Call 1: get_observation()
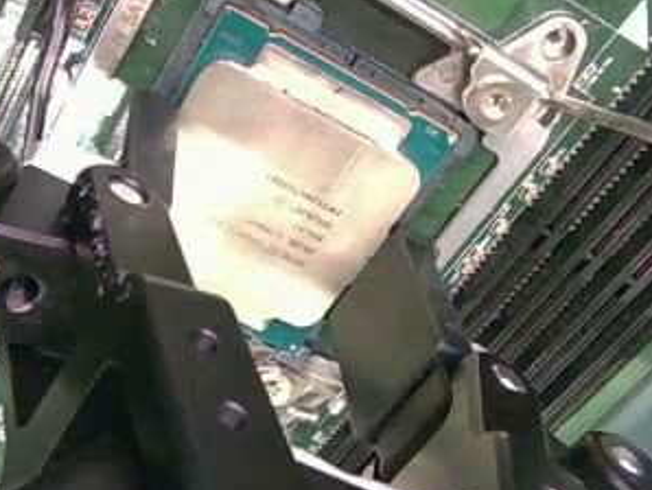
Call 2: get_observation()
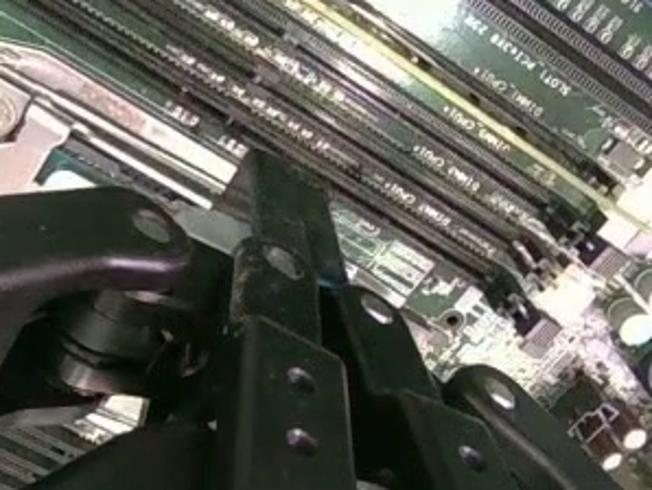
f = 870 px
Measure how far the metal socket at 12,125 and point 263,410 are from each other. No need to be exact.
about 110mm
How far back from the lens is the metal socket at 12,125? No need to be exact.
about 171mm
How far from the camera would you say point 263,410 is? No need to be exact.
about 87mm
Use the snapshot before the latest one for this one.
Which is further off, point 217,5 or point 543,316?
point 543,316
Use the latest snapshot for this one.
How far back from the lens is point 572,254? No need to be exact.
about 193mm
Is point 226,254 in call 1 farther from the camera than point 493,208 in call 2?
no
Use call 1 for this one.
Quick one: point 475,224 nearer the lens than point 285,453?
no
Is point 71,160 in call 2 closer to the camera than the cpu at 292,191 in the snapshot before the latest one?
no
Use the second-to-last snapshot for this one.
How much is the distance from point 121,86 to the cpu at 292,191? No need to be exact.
about 34mm
